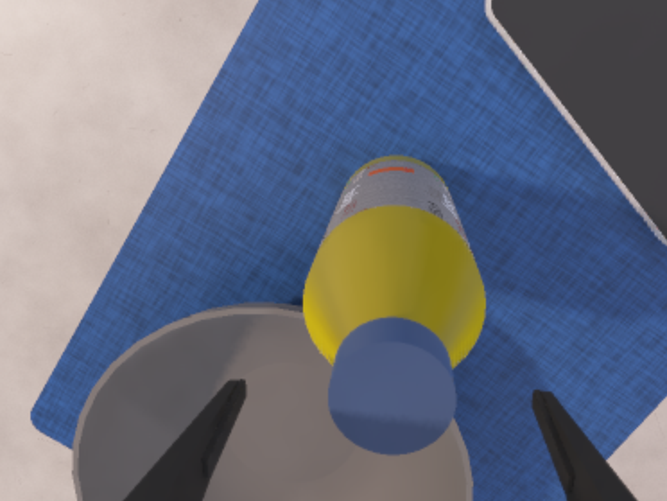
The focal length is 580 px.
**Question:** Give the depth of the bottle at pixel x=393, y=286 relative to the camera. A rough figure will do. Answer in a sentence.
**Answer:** Seen from the camera, the bottle at pixel x=393, y=286 lies at a depth of 16 cm.

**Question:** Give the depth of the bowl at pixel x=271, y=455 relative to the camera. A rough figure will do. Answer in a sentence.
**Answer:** Seen from the camera, the bowl at pixel x=271, y=455 lies at a depth of 35 cm.

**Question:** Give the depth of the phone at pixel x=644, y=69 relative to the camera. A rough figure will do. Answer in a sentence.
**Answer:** Seen from the camera, the phone at pixel x=644, y=69 lies at a depth of 26 cm.

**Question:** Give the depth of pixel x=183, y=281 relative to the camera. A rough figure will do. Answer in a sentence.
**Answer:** Seen from the camera, pixel x=183, y=281 lies at a depth of 33 cm.

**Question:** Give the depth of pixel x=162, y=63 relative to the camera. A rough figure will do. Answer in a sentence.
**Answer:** Seen from the camera, pixel x=162, y=63 lies at a depth of 29 cm.

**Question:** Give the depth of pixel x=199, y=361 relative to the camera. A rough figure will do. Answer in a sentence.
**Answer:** Seen from the camera, pixel x=199, y=361 lies at a depth of 33 cm.

